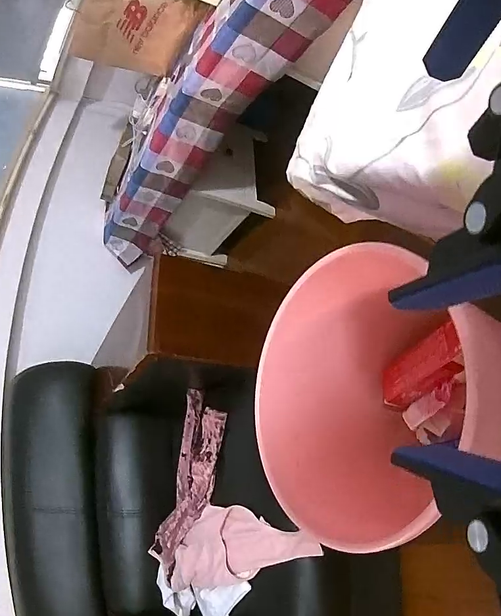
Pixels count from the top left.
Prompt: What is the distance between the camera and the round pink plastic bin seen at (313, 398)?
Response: 38.0 centimeters.

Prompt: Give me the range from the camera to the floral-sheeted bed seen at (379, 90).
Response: 35.3 centimeters.

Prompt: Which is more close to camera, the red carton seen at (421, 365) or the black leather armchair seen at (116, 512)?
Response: The red carton.

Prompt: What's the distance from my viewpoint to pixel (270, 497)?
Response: 60.0 centimeters.

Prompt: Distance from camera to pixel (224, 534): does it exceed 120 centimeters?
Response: No.

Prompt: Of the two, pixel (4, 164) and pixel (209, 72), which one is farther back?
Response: Pixel (4, 164).

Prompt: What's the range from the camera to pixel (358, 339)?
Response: 39.3 centimeters.

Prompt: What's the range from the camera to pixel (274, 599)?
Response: 52.7 centimeters.

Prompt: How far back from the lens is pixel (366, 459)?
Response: 35.8 centimeters.

